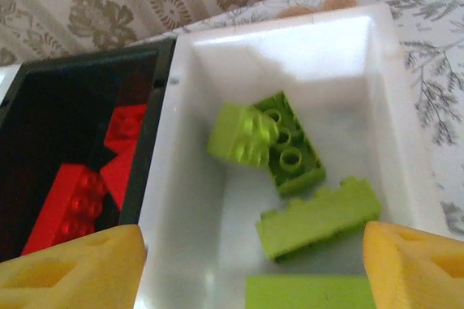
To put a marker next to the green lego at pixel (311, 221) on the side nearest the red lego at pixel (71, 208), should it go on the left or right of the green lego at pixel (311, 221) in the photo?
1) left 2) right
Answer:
1
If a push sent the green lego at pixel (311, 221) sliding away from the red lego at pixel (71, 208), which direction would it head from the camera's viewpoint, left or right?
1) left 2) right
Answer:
2
